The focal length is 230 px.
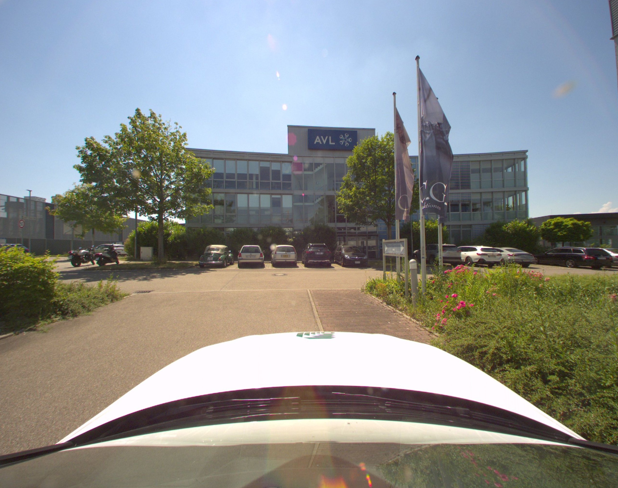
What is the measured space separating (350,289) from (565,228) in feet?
103

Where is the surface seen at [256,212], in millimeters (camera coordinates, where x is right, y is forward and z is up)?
(-5744, 25391, 3388)

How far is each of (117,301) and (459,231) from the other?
98.8 ft

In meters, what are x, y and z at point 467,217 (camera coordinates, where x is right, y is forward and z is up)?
(18.00, 26.50, 2.98)

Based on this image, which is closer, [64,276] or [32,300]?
[32,300]

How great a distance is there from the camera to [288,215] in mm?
25933

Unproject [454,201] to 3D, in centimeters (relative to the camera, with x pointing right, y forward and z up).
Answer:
(1662, 2658, 476)

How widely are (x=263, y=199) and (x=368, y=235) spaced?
13929 mm

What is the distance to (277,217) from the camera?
25815 mm

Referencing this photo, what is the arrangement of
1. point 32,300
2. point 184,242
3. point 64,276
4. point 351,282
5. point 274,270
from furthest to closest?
point 184,242
point 274,270
point 351,282
point 64,276
point 32,300

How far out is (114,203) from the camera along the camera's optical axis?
44.2ft

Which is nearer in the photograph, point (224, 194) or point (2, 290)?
point (2, 290)

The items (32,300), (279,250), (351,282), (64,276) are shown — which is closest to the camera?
(32,300)

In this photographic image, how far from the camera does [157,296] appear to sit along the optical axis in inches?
278

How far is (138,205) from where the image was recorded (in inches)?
614

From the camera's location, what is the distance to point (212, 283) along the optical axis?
9344 millimetres

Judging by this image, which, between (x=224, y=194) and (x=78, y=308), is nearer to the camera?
(x=78, y=308)

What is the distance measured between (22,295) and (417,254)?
2090cm

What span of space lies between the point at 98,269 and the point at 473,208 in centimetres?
3860

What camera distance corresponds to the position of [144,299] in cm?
652

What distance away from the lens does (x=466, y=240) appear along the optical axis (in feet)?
78.5

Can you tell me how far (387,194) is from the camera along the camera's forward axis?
16.4 metres

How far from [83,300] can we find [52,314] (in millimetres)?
577
